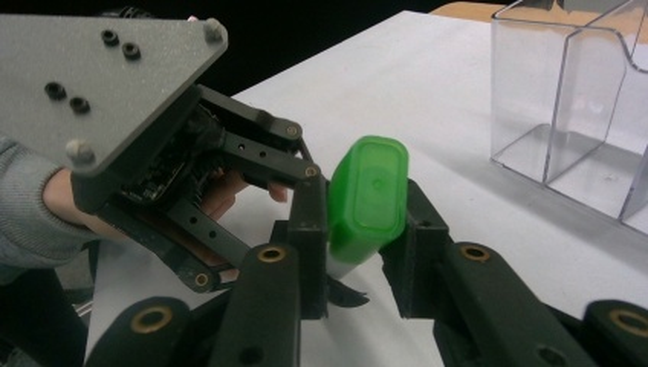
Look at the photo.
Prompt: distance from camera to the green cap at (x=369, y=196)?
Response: about 7.9 centimeters

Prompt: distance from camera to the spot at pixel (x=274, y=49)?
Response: about 92.6 centimeters

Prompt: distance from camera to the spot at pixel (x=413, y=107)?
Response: about 32.2 centimeters

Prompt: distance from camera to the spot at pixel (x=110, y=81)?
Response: about 10.6 centimeters

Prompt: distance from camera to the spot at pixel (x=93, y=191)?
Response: about 13.3 centimeters

